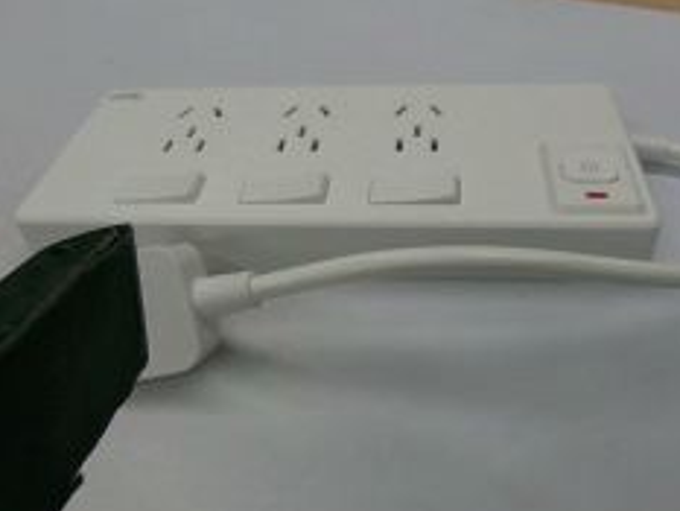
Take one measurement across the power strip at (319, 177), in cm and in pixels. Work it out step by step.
True size: about 20.9 cm
Opposite edges: (38, 182), (636, 172)
Size in the image = sqrt((636 - 38)^2 + (182 - 172)^2) = 598 px
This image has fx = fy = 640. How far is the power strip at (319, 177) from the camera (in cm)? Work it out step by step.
Distance = focal length * true size / size in the image = 640 * 20.9 / 598 = 22.4 cm
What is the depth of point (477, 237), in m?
0.20
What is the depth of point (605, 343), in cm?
18.9
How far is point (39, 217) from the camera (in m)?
0.21
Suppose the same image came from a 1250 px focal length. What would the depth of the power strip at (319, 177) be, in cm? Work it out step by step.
Distance = focal length * true size / size in the image = 1250 * 20.9 / 598 = 43.7 cm
